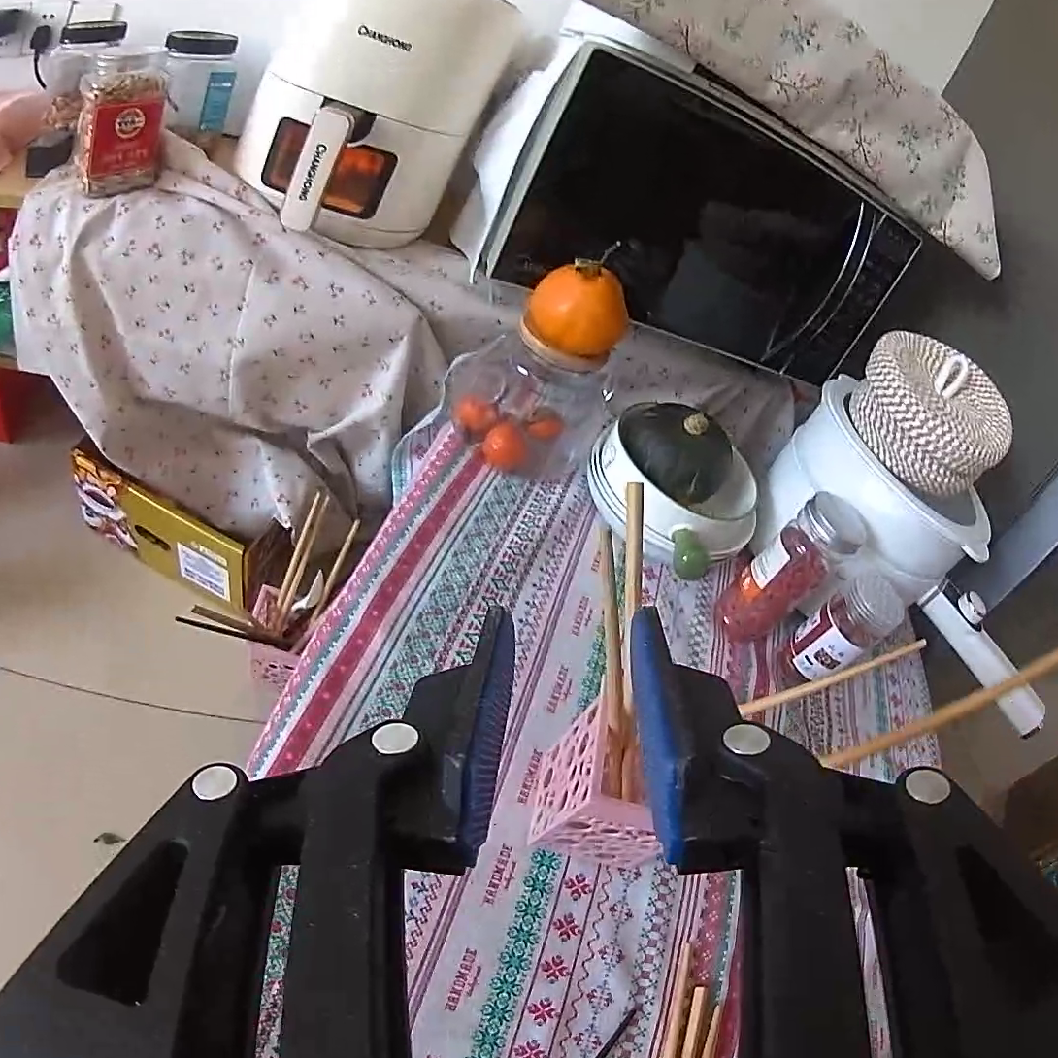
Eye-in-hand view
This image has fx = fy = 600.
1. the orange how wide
Approximately 3.3in.
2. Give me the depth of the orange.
It's roughly 18.5in from the lens.
